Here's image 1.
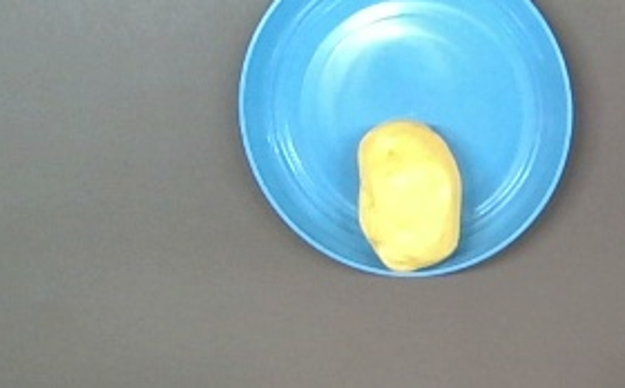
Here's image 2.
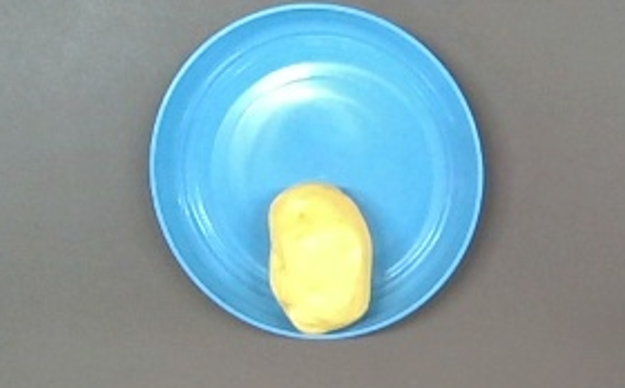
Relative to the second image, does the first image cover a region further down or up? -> down
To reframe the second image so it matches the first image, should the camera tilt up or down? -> down
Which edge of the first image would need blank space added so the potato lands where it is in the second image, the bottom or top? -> top
